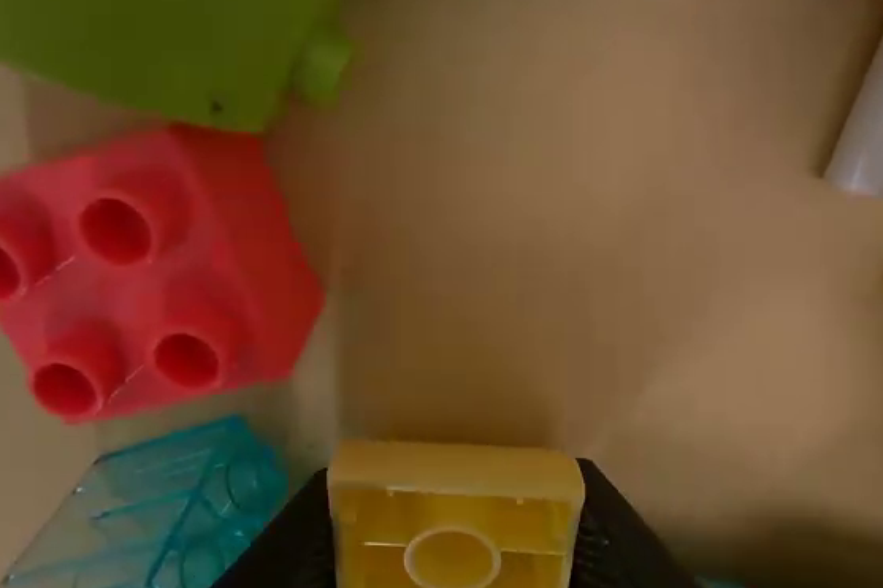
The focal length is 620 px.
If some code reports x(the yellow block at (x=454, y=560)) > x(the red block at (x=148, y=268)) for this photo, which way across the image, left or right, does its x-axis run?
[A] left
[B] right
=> B
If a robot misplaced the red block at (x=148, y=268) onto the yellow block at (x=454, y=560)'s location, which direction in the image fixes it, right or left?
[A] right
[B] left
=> B
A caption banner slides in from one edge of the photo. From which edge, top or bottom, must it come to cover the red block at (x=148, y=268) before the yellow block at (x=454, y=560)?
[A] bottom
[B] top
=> B
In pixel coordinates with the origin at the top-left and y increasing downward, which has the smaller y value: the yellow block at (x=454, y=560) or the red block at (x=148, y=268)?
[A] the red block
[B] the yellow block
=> A
